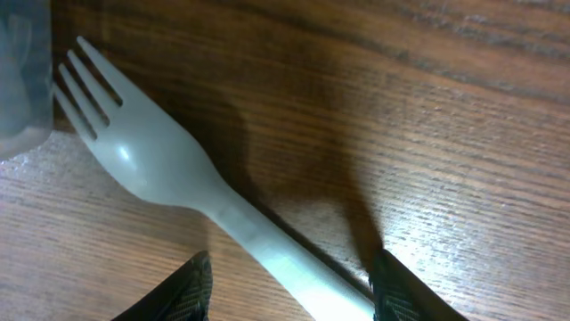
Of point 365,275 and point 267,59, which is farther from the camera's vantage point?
point 365,275

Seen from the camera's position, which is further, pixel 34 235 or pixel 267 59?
pixel 34 235

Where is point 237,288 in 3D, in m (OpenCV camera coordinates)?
(-0.016, 0.047, 0.104)

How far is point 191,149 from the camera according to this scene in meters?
0.081

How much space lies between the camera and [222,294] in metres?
0.105

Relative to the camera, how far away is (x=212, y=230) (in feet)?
0.316

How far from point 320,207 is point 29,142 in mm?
87

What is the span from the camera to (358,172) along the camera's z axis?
86mm

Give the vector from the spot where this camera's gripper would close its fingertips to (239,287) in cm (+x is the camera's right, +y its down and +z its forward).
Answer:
(-1.5, 1.1, 0.9)

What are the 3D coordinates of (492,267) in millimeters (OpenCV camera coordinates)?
(69, 36, 95)

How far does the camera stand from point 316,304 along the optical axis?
9.6cm

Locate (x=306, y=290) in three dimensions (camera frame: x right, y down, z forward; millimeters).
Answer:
(8, 43, 94)

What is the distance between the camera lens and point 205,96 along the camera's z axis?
0.082 m

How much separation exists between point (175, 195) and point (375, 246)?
0.064m

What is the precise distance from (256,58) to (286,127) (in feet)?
0.068

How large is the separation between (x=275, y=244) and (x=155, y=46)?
0.219 ft

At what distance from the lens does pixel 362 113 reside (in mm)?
81

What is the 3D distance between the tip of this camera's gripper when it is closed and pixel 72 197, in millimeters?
73

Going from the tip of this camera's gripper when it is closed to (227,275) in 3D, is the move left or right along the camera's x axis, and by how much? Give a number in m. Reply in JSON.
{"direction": "left", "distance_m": 0.019}

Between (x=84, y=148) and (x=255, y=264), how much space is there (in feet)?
0.219

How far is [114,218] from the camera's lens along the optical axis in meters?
0.097

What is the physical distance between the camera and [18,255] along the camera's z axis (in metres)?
0.105

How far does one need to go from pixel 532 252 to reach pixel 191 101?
0.117 metres

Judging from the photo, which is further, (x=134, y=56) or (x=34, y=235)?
(x=34, y=235)

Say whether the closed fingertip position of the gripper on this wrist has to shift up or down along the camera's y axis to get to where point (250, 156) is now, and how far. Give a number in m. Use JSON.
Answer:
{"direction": "up", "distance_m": 0.036}
